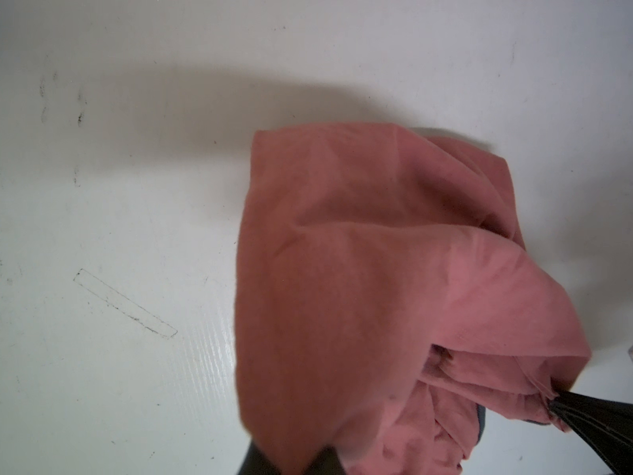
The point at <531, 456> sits 31.4 cm from the camera.
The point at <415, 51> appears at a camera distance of 22.5 cm.
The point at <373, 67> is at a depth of 22.0 cm.
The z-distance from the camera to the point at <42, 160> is 18.3 cm.
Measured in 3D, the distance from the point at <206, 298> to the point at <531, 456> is 38.5 cm.
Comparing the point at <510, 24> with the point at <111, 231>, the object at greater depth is the point at <510, 24>.
